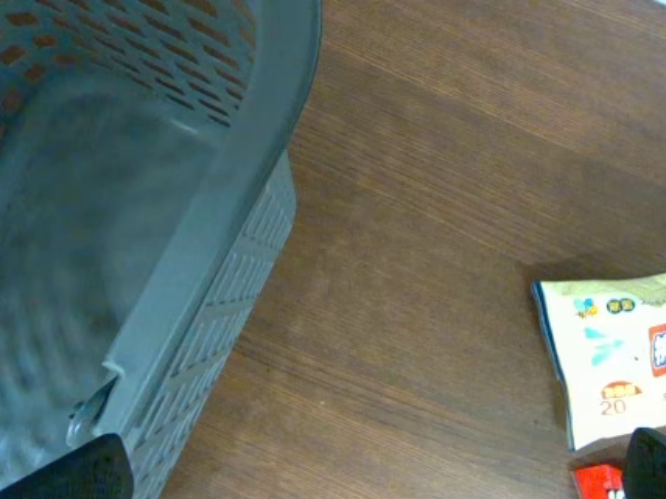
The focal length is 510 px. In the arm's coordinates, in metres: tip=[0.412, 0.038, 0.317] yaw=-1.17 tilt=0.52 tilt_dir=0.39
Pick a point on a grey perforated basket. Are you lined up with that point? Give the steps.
Grey perforated basket: at (91, 115)
Where the gripper would land: (378, 346)
Gap right in the image ≈ -0.233 m
Gap up in the image ≈ 0.185 m
Image right, in the arm's axes = (cos(yaw), sin(yaw)) = (cos(-1.17), sin(-1.17)) = (0.390, -0.921)
Image up, in the arm's axes = (-sin(yaw), cos(yaw)) = (0.921, 0.390)
Move = gap right * image right + gap up * image up = -0.233 * (0.390, -0.921) + 0.185 * (0.921, 0.390) = (0.080, 0.287) m
New position = tip + move = (0.412, 0.038) + (0.080, 0.287) = (0.492, 0.325) m
Length of the move = sqrt(0.080^2 + 0.287^2) = 0.298 m
Lined up (within 0.02 m)? 0.298 >= 0.02, so no
